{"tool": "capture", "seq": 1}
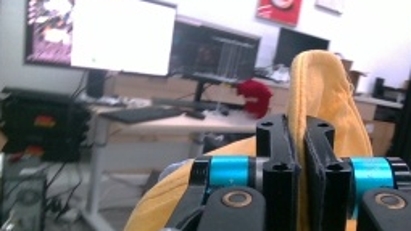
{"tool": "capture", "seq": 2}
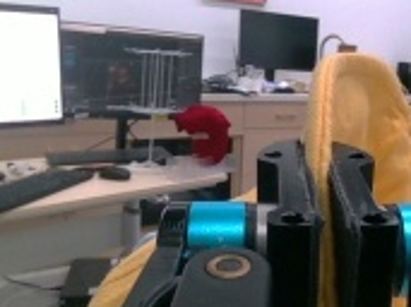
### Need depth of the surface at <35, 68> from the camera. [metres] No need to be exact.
1.7

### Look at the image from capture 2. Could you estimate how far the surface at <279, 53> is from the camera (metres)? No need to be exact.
3.5

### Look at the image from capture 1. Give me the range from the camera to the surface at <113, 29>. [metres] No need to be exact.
1.7

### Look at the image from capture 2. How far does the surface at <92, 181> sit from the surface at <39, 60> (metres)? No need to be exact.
0.4

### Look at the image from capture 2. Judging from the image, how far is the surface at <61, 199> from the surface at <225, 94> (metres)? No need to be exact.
1.7

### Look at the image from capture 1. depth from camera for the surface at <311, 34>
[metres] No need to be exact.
3.8

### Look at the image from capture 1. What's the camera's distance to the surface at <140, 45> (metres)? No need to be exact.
1.7

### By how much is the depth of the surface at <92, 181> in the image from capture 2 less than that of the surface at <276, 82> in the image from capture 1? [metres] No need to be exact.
1.4

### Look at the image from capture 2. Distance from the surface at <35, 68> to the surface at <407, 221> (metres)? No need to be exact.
1.7

